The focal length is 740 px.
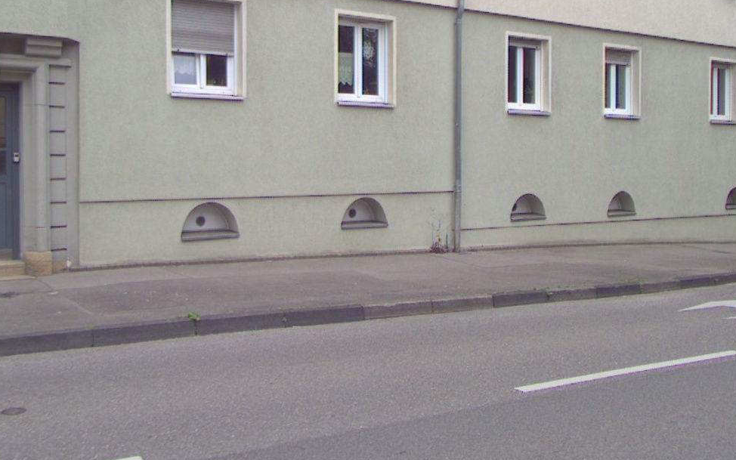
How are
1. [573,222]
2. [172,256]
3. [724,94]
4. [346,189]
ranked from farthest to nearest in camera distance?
[724,94] → [573,222] → [346,189] → [172,256]

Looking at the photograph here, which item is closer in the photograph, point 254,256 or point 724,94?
point 254,256

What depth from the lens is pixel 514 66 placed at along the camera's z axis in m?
14.7

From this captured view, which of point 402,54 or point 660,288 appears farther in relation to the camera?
point 402,54

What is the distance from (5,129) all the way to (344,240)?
552 cm

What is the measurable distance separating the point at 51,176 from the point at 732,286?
9.95m

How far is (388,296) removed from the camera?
28.7 feet

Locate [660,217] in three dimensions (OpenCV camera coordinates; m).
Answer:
(6.59, -0.30, 17.55)

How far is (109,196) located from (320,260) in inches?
128

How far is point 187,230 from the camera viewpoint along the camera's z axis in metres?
11.0

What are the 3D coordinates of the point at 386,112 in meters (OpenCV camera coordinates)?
(0.29, -1.95, 12.69)

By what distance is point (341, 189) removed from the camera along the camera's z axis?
12.3 metres

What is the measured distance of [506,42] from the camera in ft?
52.3

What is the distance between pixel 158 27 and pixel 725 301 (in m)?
8.45

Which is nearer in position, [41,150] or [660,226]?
[41,150]

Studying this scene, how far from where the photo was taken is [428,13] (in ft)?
42.8

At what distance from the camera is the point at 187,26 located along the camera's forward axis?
10619mm

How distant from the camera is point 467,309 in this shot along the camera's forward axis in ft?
29.5

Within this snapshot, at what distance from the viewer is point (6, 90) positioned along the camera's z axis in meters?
9.34

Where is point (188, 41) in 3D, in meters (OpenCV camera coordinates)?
(-2.65, -2.66, 10.61)

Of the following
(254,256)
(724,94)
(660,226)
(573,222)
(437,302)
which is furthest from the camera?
(724,94)

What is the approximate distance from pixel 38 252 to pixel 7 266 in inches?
17.3

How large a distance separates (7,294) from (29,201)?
5.67 ft
